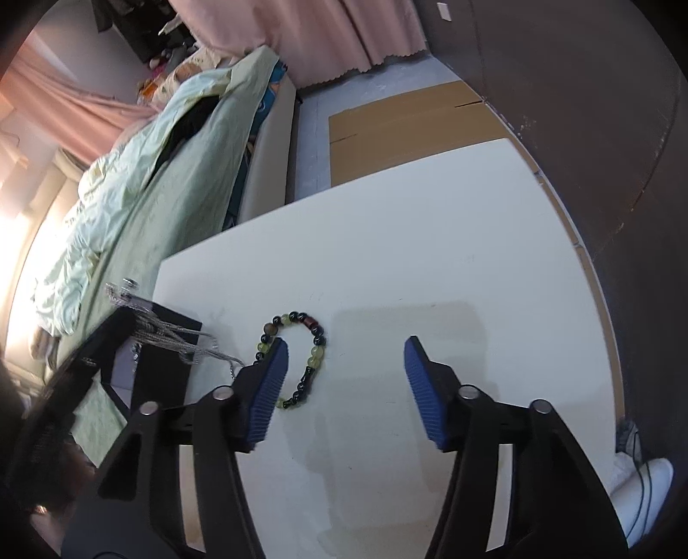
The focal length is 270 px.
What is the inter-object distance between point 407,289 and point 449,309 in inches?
1.21

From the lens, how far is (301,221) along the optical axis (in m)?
0.236

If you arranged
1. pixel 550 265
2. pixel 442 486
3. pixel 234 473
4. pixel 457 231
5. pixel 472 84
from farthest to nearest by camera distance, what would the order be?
pixel 472 84 → pixel 457 231 → pixel 550 265 → pixel 442 486 → pixel 234 473

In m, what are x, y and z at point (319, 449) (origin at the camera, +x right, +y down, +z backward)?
(-0.016, 0.115, -0.147)

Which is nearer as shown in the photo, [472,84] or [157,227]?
[157,227]

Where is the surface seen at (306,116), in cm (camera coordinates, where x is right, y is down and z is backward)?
(-20.3, -86.2, -123.5)

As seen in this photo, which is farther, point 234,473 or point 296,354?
point 296,354

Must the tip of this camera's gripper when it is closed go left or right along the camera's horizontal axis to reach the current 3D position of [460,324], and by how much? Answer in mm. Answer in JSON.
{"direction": "right", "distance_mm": 69}

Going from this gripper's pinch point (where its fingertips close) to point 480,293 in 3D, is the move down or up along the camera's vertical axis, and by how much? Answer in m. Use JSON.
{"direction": "up", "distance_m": 0.026}

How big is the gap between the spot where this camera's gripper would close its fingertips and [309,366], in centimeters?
5.3

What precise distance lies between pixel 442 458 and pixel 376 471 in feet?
0.134

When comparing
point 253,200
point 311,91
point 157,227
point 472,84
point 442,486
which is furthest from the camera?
point 311,91

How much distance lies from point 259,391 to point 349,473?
105 mm

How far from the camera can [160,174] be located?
21.15 inches

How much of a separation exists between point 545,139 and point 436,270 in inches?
28.84

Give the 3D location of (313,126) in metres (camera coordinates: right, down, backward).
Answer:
(-0.154, -0.738, -1.157)

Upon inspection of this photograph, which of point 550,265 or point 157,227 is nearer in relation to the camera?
point 550,265

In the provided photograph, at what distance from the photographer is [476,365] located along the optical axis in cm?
13.3

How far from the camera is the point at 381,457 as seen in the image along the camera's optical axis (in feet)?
0.431

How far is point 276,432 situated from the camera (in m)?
0.164

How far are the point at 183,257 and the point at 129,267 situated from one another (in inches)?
9.26

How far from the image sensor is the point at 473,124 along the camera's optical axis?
0.781 m

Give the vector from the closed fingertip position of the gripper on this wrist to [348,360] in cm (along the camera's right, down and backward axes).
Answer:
(0.2, 1.9, -3.8)

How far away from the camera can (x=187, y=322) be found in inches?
8.69

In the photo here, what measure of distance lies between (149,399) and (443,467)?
239 mm

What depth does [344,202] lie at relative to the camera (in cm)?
22.4

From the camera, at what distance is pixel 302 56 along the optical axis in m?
1.071
